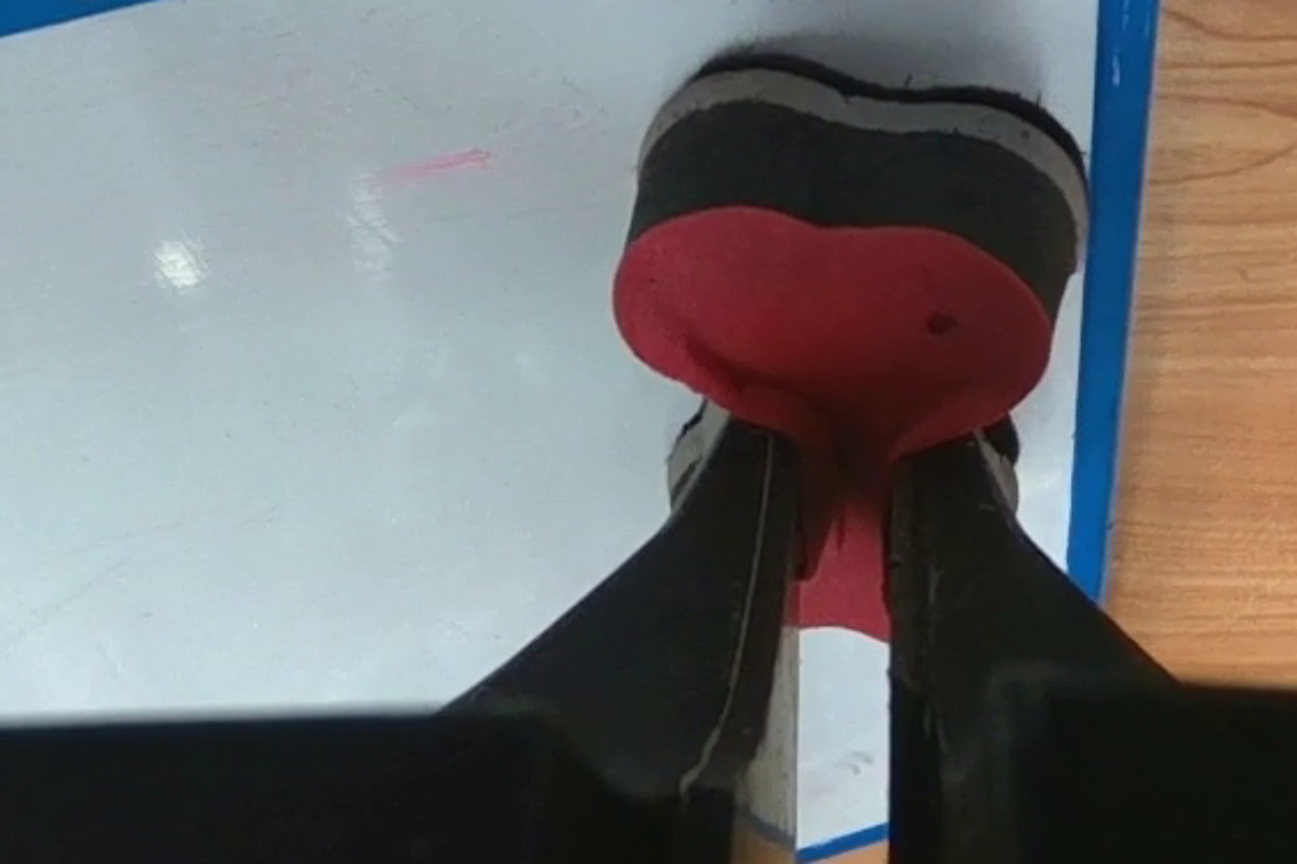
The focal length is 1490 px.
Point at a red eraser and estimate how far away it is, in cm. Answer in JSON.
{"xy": [860, 261], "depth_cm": 11.6}
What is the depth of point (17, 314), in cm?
14.4
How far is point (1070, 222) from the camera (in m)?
0.124
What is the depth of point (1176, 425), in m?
0.256
